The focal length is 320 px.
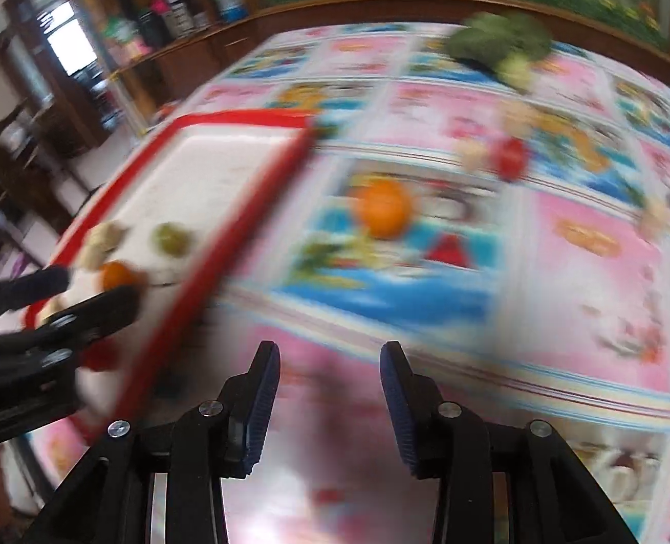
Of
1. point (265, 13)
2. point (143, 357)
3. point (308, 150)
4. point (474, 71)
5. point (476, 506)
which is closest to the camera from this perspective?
point (476, 506)

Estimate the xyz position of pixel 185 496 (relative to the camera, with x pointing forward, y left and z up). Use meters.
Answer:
(0.046, 0.030, -0.046)

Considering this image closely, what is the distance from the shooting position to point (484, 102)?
0.836 feet

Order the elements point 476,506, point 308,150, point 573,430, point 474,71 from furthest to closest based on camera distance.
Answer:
point 474,71, point 308,150, point 573,430, point 476,506

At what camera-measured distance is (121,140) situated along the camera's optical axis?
93.42 inches

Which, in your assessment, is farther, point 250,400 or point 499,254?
point 499,254

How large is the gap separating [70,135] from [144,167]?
3.880 m

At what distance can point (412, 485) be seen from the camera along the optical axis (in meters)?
0.115

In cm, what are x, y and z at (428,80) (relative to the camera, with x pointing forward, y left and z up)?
(29.4, -10.6, 21.4)

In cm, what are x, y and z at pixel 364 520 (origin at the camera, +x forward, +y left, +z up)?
(10.9, -1.4, -11.3)

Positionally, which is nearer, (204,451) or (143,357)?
(204,451)

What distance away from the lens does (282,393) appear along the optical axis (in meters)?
0.152

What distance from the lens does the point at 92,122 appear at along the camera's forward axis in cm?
246.4

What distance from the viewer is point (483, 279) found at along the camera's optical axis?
16.2 cm

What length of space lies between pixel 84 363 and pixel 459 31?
0.479 m

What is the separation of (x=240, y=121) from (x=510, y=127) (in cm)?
24.9

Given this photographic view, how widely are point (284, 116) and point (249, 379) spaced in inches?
9.15

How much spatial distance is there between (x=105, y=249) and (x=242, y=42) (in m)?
1.338

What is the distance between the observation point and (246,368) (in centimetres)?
16.2

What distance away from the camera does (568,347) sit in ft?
0.427

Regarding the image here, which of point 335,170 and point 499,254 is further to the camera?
point 335,170

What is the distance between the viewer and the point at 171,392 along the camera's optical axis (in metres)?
0.162

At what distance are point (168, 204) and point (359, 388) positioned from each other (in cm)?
23.2
